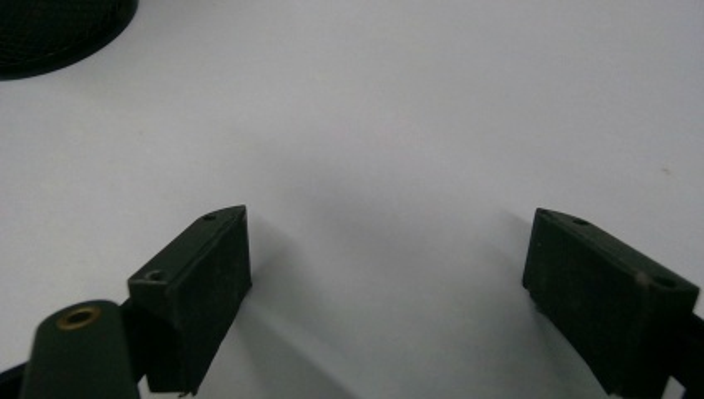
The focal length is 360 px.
1. Does the point at (123, 82) lie beyond 7.5 in of the camera? Answer yes or no.
No
2. distance from the point at (90, 248) to the point at (354, 167)? Measure in inches.
3.3
3. What's nearer the camera in this picture, the point at (90, 248) or the point at (601, 308)?
point at (601, 308)
4. Please tell me the depth of the point at (354, 167) as seen from the camera. Measure in inches.
4.7
5. In terms of distance from the camera, does the point at (412, 305) exceed the point at (42, 115)? Answer yes or no.
No
